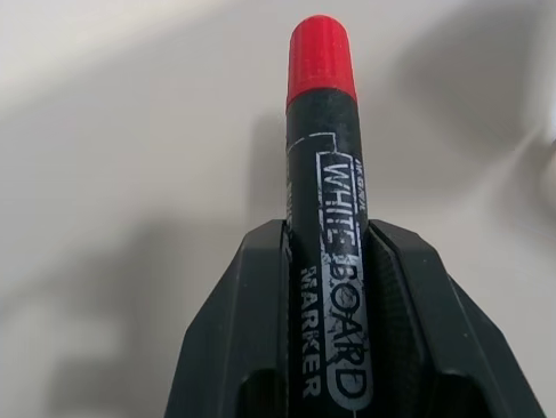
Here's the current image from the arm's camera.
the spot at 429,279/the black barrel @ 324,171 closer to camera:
spot at 429,279
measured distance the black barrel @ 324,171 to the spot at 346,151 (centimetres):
0.8
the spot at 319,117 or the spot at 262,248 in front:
spot at 262,248
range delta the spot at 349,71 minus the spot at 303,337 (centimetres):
3.9
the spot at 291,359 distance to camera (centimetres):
7.3
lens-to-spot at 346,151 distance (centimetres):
9.5
